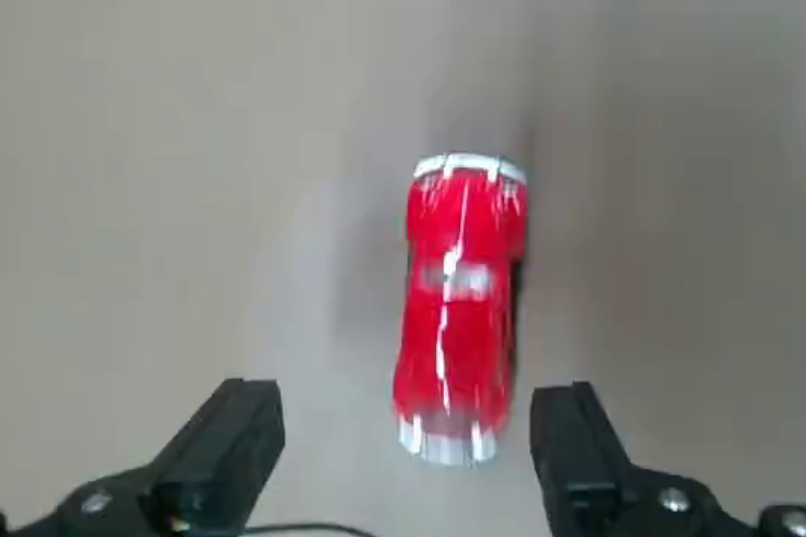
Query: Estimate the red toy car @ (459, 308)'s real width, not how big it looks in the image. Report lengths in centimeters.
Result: 4.3 cm
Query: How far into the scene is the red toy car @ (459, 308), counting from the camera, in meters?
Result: 0.214 m
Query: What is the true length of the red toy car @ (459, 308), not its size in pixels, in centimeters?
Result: 11.8 cm
